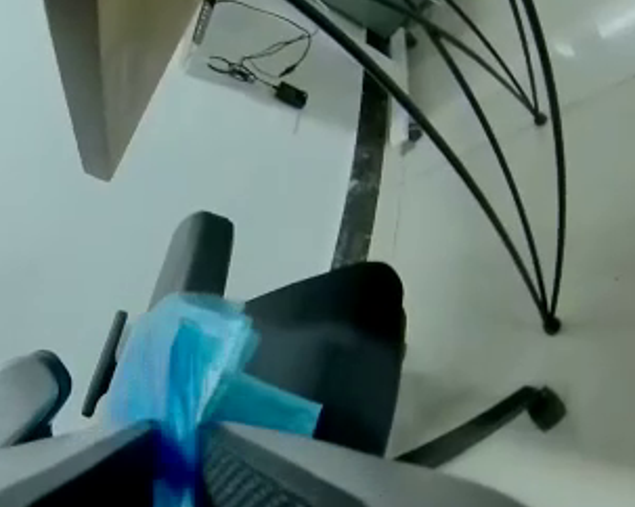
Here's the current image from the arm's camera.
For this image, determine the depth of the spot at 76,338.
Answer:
562 millimetres.
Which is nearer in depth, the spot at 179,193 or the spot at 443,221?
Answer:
The spot at 179,193.
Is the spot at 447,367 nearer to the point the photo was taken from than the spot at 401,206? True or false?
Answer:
True.
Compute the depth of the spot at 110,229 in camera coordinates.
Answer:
641 millimetres.
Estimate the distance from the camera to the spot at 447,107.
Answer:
988 millimetres.
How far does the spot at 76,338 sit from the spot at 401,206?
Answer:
968 millimetres.
